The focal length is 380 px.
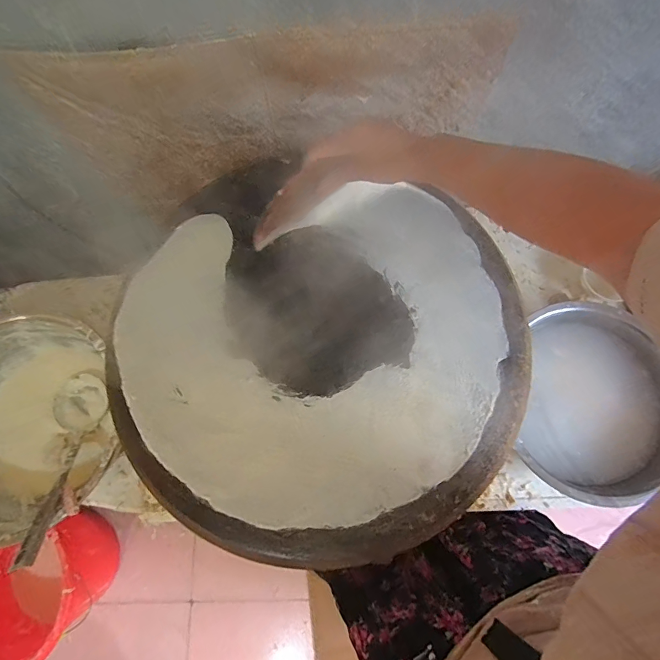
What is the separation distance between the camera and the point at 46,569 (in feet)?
3.617

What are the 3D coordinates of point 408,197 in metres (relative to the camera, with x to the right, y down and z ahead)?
(0.109, -0.186, 0.535)

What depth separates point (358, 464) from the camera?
0.452 metres

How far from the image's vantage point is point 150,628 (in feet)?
3.789

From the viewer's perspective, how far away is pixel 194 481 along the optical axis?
17.53 inches

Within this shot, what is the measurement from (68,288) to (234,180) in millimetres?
508

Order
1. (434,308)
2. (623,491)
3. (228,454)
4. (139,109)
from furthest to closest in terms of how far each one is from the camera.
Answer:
(623,491) > (139,109) > (434,308) > (228,454)

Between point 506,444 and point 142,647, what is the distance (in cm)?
130.8

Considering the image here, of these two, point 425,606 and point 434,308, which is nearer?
point 434,308

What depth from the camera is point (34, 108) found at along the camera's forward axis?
22.83 inches

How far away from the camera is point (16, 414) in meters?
0.785

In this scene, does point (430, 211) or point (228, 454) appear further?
point (430, 211)

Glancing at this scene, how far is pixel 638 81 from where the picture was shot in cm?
58.8

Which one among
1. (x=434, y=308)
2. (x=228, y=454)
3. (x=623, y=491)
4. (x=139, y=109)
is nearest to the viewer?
(x=228, y=454)

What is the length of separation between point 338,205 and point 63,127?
47.9 cm

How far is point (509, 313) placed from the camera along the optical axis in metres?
0.511

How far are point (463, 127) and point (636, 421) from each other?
58.1 cm

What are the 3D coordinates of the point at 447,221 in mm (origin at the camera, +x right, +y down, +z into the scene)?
(165, -153, 539)

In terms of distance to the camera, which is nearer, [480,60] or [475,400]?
[475,400]

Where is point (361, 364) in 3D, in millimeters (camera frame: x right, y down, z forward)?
(40, 43, 481)

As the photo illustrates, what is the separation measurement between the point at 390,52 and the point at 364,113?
9.5cm

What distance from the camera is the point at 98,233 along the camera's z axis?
0.924m

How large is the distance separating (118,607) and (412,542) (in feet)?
3.891
